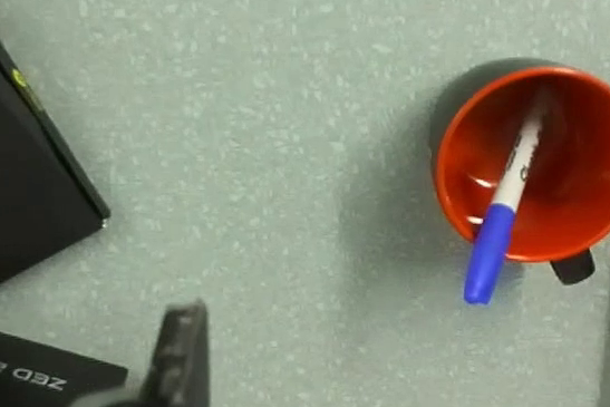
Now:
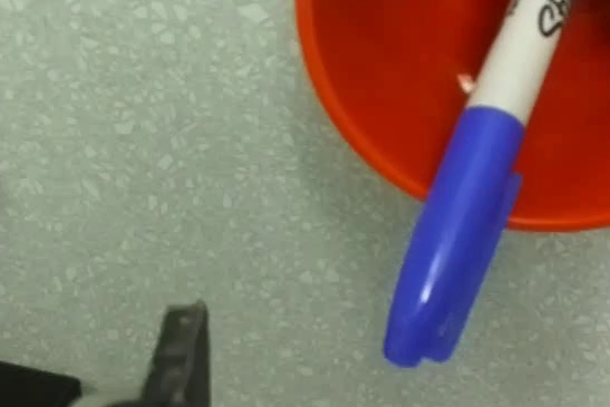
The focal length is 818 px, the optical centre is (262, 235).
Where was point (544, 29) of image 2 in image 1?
[522, 177]
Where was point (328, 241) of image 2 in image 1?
[341, 284]
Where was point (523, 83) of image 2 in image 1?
[515, 196]
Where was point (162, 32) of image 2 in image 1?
[281, 146]
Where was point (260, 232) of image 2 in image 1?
[300, 273]
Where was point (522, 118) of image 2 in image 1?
[514, 211]
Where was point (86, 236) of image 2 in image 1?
[179, 263]
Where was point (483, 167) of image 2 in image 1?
[502, 227]
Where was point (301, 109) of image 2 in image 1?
[349, 203]
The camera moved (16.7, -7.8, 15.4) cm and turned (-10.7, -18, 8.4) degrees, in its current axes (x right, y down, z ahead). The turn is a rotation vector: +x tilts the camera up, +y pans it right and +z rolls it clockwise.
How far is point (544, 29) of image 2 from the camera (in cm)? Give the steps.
In image 1: (522, 177)
Lens distortion: small
Without the rotation = (522, 177) rotated by (10.7, 18, -8.4) degrees = (839, -74)
Parallax in x = 839 − 544 = 295 px
Pixels from centre = 839 − 262 = 577 px
Depth = (focal length × move right − pixels from centre × move ahead) ÷ parallax = (818 × 16.7 − 577 × 15.4) ÷ 295 = (13660.6 − 8885.8) ÷ 295 = 4774.8 ÷ 295 = 16.2 cm
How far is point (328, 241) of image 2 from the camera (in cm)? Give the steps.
In image 1: (341, 284)
Lens distortion: small
Without the rotation = (341, 284) rotated by (10.7, 18, -8.4) degrees = (615, 94)
Parallax in x = 615 − 328 = 287 px
Pixels from centre = 615 − 262 = 353 px
Depth = (focal length × move right − pixels from centre × move ahead) ÷ parallax = (818 × 16.7 − 353 × 15.4) ÷ 287 = (13660.6 − 5436.2) ÷ 287 = 8224.4 ÷ 287 = 28.7 cm
